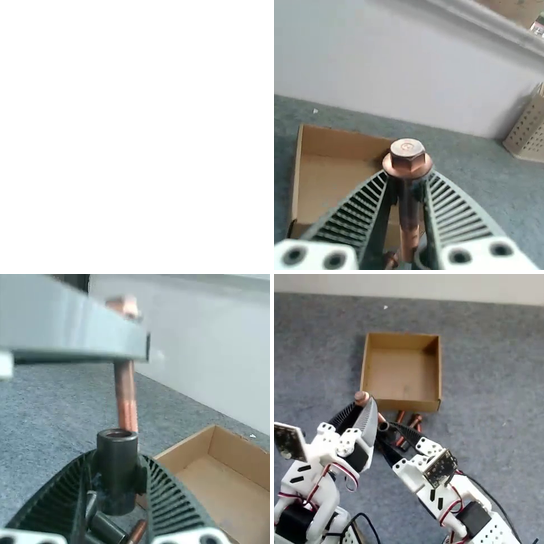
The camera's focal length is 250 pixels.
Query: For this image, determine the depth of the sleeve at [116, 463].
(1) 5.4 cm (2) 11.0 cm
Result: 2
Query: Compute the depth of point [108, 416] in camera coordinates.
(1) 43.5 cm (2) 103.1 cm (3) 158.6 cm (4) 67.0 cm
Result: 1
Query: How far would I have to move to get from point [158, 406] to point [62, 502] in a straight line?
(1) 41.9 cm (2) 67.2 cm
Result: 1
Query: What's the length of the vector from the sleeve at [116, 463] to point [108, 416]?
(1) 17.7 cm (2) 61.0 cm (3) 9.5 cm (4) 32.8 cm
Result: 4
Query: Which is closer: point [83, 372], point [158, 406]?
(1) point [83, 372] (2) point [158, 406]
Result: 2
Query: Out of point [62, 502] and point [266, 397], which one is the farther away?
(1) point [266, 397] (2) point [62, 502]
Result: 1
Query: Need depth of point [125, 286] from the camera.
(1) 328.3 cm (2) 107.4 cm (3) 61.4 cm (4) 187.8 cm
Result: 3
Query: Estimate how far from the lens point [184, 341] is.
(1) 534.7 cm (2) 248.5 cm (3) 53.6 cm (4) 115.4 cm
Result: 3
